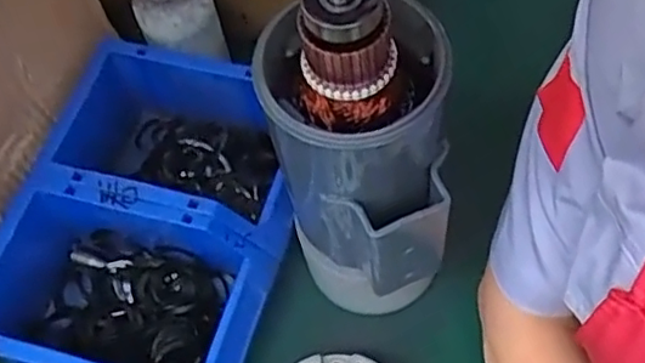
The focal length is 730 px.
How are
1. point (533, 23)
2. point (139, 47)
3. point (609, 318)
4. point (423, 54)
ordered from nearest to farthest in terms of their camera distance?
point (609, 318) < point (423, 54) < point (139, 47) < point (533, 23)

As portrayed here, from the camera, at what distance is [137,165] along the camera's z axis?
52.6 centimetres

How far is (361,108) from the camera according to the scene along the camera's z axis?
30.0 centimetres

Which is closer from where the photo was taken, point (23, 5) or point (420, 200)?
point (420, 200)

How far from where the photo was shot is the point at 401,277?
0.379 metres

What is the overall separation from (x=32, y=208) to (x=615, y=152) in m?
0.339

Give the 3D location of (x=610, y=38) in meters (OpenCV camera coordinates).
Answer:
(0.109, -0.054, 0.270)

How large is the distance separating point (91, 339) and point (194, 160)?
13.6 cm

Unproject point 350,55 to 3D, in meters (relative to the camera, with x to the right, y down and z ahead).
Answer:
(0.011, -0.047, 0.272)

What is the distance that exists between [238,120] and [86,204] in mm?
119

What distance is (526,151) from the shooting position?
352mm

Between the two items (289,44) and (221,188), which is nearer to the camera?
(289,44)

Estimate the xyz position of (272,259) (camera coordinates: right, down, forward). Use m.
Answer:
(-0.031, 0.049, 0.458)

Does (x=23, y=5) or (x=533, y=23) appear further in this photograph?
(x=533, y=23)

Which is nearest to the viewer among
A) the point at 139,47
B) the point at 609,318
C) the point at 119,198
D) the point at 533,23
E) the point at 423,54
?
the point at 609,318

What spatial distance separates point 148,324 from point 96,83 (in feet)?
0.517

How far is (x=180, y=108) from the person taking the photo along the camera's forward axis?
525mm

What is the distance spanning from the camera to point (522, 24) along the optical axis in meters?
0.608

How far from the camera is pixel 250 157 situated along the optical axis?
52.7cm

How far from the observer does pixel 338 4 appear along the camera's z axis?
267 millimetres

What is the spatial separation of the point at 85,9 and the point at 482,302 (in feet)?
1.035

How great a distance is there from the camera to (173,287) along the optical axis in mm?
478

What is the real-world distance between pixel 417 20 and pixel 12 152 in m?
0.277
